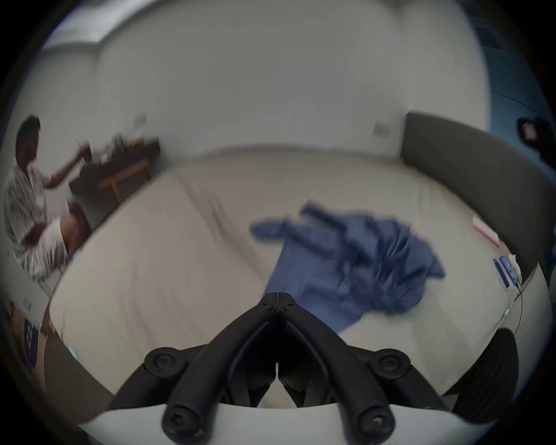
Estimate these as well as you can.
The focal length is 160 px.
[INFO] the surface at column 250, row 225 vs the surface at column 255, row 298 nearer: The surface at column 255, row 298
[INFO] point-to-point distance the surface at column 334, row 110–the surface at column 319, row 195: 101cm
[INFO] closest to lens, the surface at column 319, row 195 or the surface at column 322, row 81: The surface at column 319, row 195
